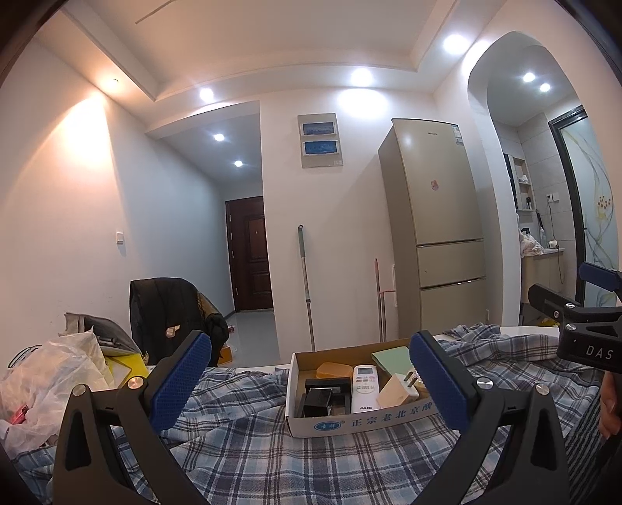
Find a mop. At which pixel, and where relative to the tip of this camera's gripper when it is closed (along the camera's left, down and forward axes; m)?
(306,287), offset (0.035, 0.148, 1.616)

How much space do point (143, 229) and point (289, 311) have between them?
161.4 cm

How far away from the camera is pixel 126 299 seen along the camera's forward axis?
1.556 m

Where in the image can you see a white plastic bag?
[46, 388]

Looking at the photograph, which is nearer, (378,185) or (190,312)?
(190,312)

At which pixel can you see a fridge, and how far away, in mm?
[435,232], 1267 mm

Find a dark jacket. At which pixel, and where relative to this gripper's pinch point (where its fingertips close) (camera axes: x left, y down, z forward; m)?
[167, 310], offset (0.874, 0.263, 1.121)

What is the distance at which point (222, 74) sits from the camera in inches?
55.48

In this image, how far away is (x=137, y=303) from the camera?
115.8 centimetres

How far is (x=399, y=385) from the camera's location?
25.8 cm

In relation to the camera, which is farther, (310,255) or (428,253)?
(310,255)

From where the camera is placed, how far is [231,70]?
1.406 m

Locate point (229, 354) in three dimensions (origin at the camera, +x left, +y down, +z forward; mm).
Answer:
(798, 900, 2128)

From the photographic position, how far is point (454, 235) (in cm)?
126.1

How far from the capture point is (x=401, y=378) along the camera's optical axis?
26.8cm

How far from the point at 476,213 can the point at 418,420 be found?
4.844 ft

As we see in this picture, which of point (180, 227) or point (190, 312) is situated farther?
point (180, 227)

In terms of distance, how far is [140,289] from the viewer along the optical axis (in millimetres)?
1184

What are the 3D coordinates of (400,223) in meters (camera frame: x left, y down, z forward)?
(-0.604, -0.260, 1.527)

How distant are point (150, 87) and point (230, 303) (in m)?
3.733

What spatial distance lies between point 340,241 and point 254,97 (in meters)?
1.536

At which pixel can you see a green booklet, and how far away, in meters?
(390, 359), 0.369 meters

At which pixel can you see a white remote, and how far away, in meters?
(365, 388), 0.315 meters
